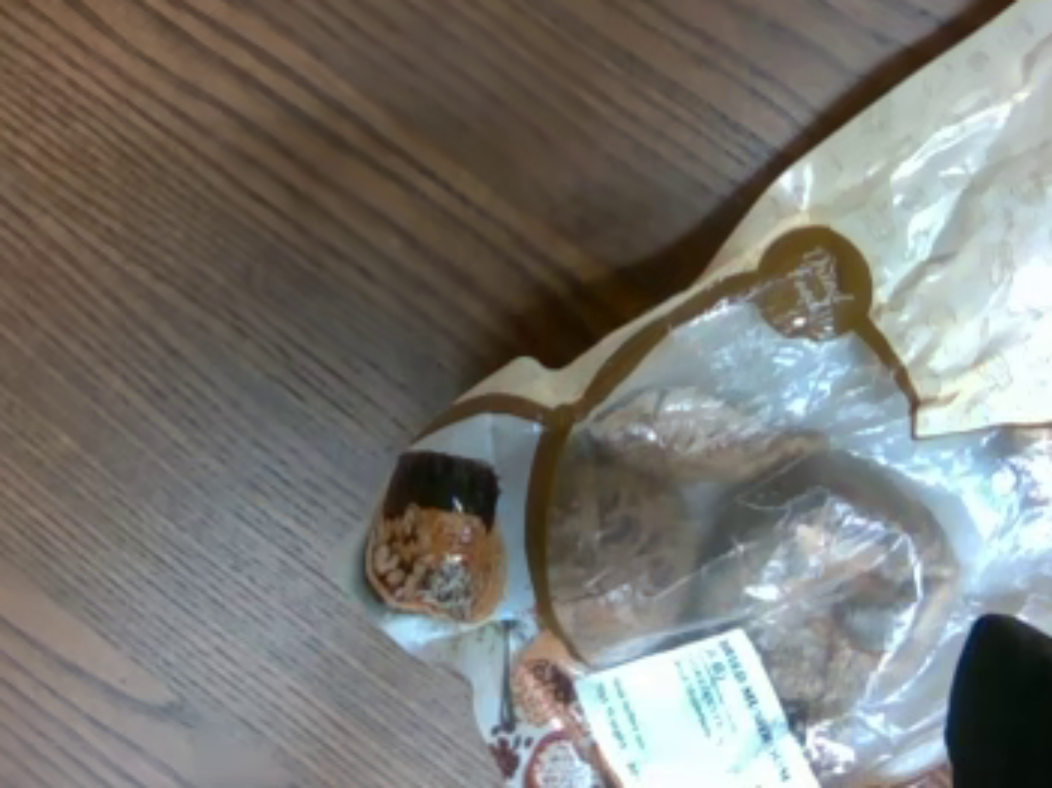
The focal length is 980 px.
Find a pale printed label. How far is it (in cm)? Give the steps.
Location: (702, 756)
Edges: (624, 786), (781, 709)
Apparent span = sqrt((781 - 624)^2 + (786 - 709)^2) = 175 px
Actual span ≈ 3.8 cm
Depth = focal length * actual span / apparent span = 980 * 3.8 / 175 = 21.3 cm
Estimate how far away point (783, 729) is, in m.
0.205
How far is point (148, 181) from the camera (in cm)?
23.5
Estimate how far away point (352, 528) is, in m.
0.244
